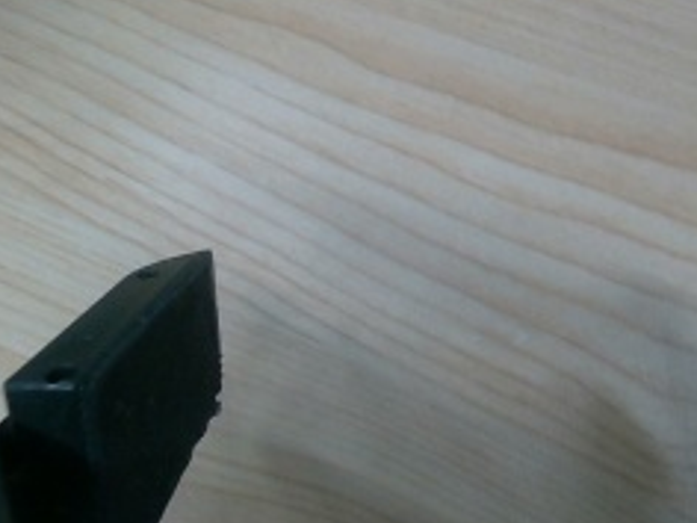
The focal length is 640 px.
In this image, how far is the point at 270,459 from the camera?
0.114 m

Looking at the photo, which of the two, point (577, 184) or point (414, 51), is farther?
point (414, 51)

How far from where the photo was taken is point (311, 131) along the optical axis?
14.9 cm

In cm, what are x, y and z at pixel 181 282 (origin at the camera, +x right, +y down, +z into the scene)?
(-2.1, 0.3, 8.6)

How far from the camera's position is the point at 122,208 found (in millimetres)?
142

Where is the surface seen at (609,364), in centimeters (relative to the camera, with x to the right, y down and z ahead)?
(4.9, 1.9, 11.7)

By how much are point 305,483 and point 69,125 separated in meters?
0.100

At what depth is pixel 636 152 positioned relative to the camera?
0.139 metres

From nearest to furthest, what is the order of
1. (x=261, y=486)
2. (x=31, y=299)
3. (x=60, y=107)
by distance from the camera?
(x=261, y=486), (x=31, y=299), (x=60, y=107)

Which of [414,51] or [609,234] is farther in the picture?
[414,51]

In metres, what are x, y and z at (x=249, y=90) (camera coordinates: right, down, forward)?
(-0.023, -0.041, 0.156)

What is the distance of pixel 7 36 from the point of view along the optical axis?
171 millimetres

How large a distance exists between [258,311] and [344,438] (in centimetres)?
3.1

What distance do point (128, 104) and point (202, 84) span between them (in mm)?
18

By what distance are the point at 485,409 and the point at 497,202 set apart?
45 millimetres

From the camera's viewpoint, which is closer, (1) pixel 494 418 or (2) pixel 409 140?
(1) pixel 494 418

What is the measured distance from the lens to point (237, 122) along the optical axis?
0.498ft

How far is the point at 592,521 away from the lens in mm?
104

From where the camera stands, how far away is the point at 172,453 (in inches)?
3.19

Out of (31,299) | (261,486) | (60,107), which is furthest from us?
(60,107)

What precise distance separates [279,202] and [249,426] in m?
0.048

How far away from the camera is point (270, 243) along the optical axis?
13.5 centimetres

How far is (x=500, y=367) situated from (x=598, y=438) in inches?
0.83
